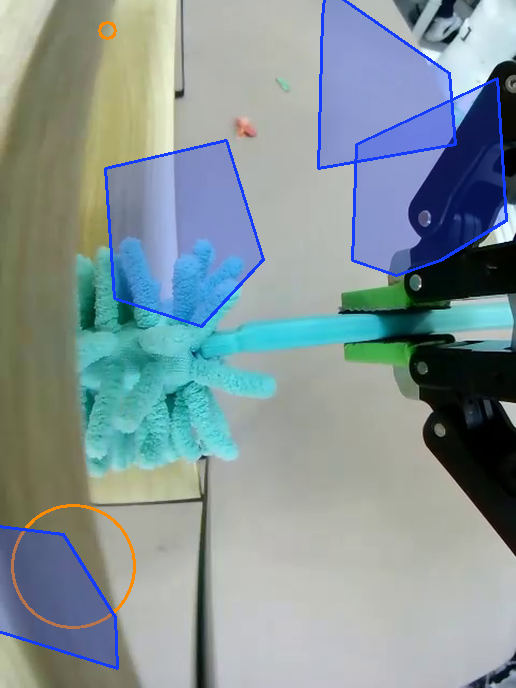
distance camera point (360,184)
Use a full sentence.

The range from the camera to point (360,184) is 405 mm.

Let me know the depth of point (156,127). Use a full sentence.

The estimated depth of point (156,127) from the camera is 208 mm.

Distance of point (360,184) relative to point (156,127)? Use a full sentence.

A string stretched from point (156,127) to point (360,184) would measure 269 mm.

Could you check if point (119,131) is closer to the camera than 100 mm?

No

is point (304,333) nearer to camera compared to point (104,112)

Yes

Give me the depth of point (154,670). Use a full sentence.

The estimated depth of point (154,670) from the camera is 300 mm.

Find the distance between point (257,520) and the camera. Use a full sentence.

Relative to the camera, point (257,520) sits at a depth of 343 mm.

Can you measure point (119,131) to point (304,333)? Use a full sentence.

A string stretched from point (119,131) to point (304,333) would measure 180 mm.

